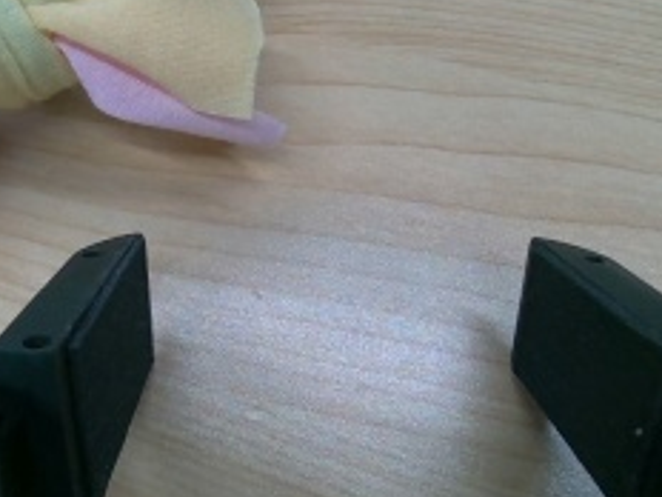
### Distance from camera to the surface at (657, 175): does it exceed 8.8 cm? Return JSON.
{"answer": true}

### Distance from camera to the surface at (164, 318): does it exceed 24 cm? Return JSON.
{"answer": false}

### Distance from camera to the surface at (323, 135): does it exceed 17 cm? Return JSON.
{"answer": false}

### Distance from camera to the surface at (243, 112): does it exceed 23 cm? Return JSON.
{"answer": false}

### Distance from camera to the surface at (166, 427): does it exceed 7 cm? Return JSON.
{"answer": true}

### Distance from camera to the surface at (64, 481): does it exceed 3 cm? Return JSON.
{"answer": true}

